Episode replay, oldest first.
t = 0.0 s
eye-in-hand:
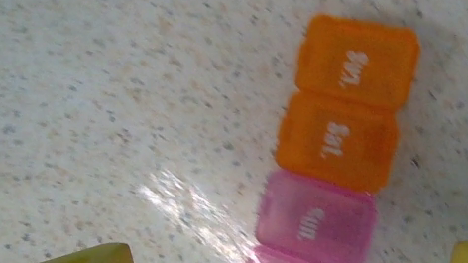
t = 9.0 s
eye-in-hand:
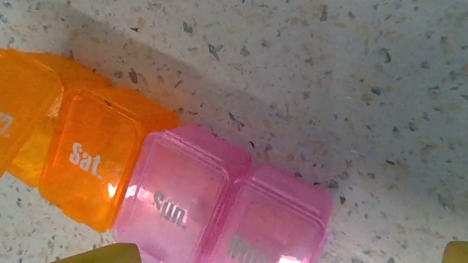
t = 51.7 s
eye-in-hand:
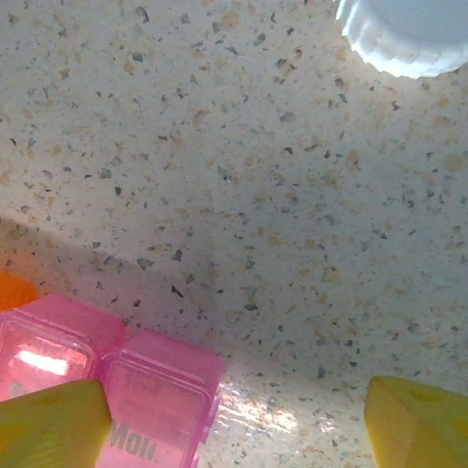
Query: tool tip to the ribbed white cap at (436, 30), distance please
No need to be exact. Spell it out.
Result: Four inches.
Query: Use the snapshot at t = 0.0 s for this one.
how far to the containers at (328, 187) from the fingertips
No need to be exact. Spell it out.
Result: Two inches.
